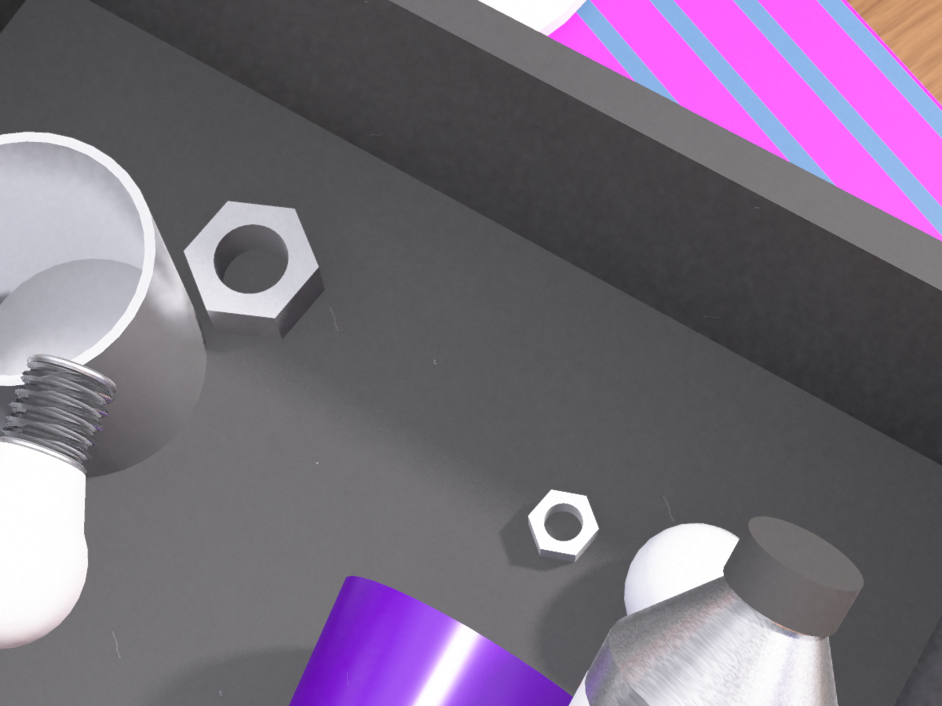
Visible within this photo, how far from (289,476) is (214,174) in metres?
0.111

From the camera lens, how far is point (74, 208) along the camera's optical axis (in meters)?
0.591

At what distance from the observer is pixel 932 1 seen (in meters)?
1.612

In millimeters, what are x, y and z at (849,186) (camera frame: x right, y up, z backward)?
(128, 56, -640)

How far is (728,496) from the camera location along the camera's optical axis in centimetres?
60.2

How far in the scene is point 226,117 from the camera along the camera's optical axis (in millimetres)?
652

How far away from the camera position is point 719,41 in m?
0.660

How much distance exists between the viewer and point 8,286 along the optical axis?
623 mm

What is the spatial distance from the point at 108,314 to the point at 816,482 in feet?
0.777

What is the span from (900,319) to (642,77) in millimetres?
166

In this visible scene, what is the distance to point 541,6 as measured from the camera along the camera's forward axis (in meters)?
0.646

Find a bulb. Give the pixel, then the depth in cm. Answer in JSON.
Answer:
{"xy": [45, 494], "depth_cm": 48.8}

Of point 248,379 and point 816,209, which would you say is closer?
point 816,209

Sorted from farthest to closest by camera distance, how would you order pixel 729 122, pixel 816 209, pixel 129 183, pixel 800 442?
pixel 729 122 > pixel 800 442 > pixel 129 183 > pixel 816 209

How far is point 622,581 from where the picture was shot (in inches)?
23.37

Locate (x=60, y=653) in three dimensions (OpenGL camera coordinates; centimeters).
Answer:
(-12.8, -9.4, -59.0)

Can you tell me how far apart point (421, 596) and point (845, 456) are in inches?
5.60

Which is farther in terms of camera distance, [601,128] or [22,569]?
[601,128]
